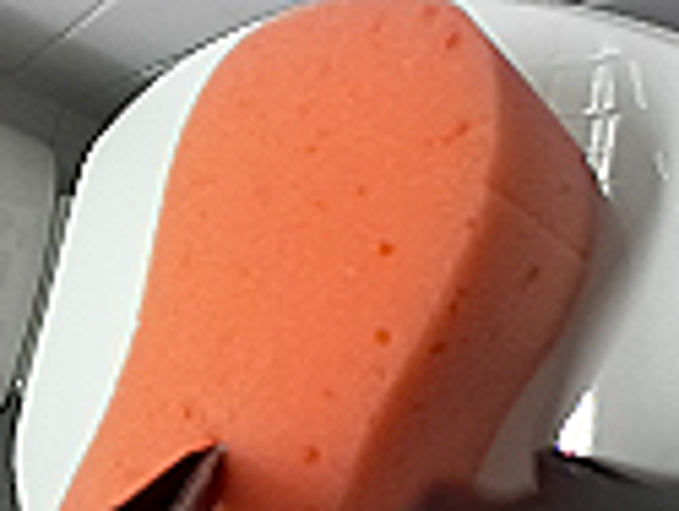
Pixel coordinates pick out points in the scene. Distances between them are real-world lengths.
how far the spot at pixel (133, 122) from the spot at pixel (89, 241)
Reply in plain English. The straight-line distance between the spot at pixel (133, 122) and the spot at pixel (89, 241) is 96mm.
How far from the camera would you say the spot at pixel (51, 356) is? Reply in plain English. From where the picture was taken, the spot at pixel (51, 356) is about 339mm away.
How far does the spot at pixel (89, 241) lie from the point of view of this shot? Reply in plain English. From the lens, the spot at pixel (89, 241) is about 343mm away.
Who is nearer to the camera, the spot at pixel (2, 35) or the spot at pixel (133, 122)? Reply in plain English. In the depth comparison of the spot at pixel (2, 35) and the spot at pixel (133, 122), the closer one is the spot at pixel (133, 122).
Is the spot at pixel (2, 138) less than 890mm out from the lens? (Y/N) Y
